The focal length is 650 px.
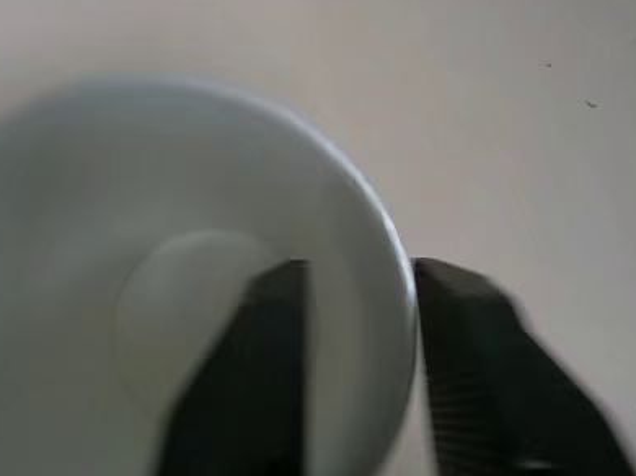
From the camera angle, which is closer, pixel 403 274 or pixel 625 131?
pixel 403 274

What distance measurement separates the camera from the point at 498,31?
19.4 centimetres

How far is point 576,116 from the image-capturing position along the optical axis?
0.628 ft

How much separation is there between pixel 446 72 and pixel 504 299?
0.420 feet

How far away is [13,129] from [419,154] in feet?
0.406

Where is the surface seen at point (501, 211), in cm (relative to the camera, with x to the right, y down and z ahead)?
(5.3, -0.8, 18.8)

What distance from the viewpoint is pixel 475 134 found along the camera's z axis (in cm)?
19.1

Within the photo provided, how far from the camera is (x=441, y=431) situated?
8.2cm

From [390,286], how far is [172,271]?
78 mm

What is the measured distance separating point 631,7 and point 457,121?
0.210 ft

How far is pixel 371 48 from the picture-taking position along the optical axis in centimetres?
19.4

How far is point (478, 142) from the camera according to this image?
19.0 centimetres

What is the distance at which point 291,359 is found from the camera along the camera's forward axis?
2.78 inches

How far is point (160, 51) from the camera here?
0.196m

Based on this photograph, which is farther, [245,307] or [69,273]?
[69,273]

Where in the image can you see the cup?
(62, 328)

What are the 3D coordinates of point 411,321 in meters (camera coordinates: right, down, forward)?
(0.013, 0.011, 0.088)

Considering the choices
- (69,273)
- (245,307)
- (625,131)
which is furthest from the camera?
(625,131)
